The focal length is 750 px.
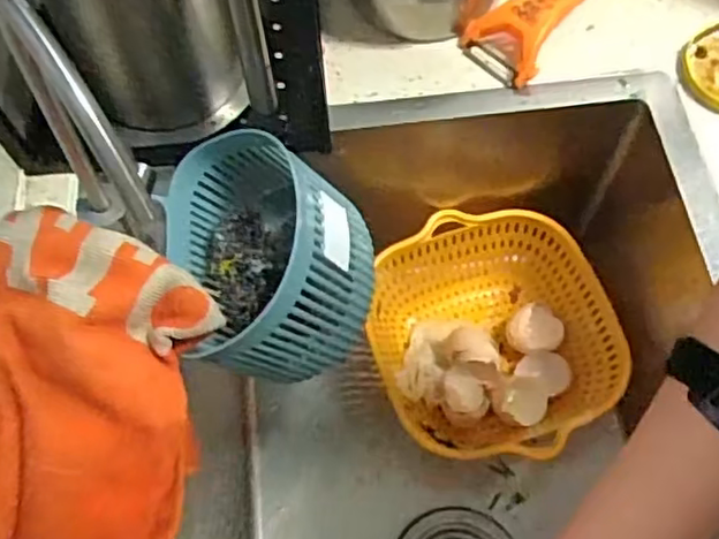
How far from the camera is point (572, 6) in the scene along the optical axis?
572 mm

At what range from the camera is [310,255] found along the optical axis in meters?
0.46

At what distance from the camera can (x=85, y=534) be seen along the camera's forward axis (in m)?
0.41

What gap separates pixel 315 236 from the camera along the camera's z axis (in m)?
0.46

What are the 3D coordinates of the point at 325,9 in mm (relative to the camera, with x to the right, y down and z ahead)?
(-27, -204, 589)

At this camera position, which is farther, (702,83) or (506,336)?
(506,336)

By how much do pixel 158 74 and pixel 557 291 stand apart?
0.39 metres

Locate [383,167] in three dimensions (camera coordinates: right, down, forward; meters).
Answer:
(0.021, -0.090, 0.663)

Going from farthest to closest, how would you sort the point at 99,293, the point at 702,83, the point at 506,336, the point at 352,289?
the point at 506,336 > the point at 702,83 > the point at 352,289 > the point at 99,293

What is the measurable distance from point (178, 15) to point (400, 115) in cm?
17.3

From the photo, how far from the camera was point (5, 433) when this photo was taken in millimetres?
414

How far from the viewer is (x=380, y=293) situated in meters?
0.67

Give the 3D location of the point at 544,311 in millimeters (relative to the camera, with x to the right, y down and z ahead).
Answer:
(166, 38, 672)

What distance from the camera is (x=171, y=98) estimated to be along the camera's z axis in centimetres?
52.8

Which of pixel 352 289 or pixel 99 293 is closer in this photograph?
pixel 99 293

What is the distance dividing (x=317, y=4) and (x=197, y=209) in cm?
19.3

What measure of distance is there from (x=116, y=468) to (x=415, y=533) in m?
0.31

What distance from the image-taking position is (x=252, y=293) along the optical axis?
48.3cm

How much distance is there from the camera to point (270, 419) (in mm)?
654

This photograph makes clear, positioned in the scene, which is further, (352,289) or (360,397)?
(360,397)

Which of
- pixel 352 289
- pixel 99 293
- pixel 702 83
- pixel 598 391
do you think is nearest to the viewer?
pixel 99 293

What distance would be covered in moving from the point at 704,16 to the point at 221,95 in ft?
1.25

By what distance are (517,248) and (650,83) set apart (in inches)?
7.52
